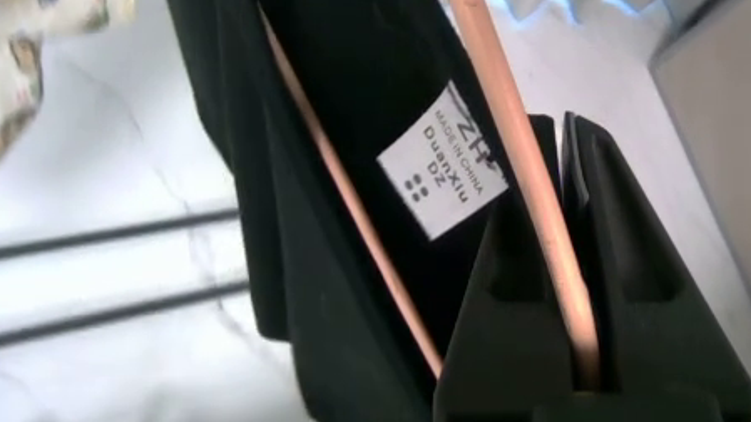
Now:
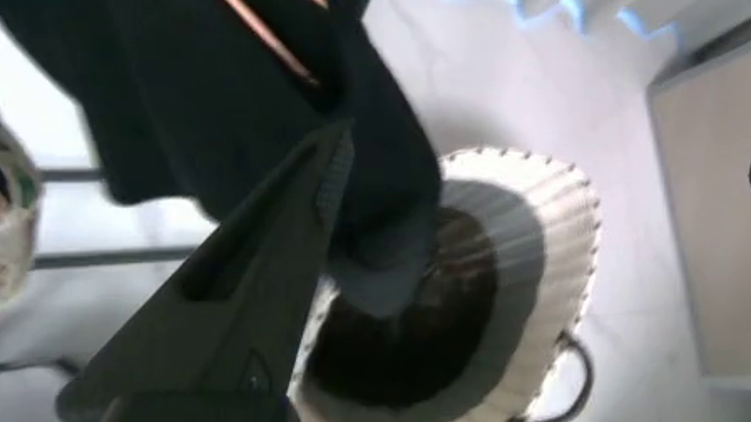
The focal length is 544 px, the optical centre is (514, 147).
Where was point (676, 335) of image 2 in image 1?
[729, 293]
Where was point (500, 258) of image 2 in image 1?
hidden
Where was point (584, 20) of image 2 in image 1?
[574, 11]
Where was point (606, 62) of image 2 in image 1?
[604, 46]
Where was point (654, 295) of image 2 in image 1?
[699, 257]
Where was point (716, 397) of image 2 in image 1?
out of view
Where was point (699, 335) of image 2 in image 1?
out of view
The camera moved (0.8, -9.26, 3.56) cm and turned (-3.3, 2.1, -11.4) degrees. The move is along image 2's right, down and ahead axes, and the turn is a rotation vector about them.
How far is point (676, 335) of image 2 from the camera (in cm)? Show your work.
Same point in image 1: (729, 293)
Lens distortion: small
Without the rotation = (729, 293) rotated by (3.3, -2.1, 11.4) degrees = (674, 295)
Disparity in y = 295 - 335 = -40 px
Pixels from centre = 295 - 147 = 148 px
Depth = (focal length * move down - pixels from centre * move ahead) / disparity = (544 * (-9.26) - 148 * 3.56) / (-40) = (-5037.44 - 526.88) / (-40) = -5564.32 / (-40) = 139.1 cm
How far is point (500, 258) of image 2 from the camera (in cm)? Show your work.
Same point in image 1: hidden, so can't triangulate
Depth: about 106.5 cm
